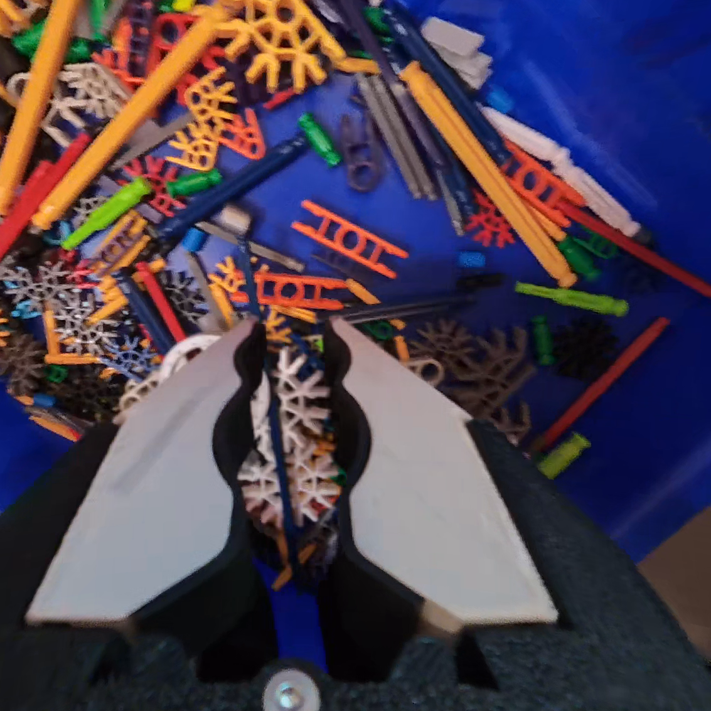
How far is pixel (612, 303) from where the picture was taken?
180 mm or so.
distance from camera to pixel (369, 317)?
Maybe 172 mm.
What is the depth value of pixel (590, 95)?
The camera is 142 mm from pixel (590, 95).
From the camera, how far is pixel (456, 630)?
The camera is 62 mm from pixel (456, 630).
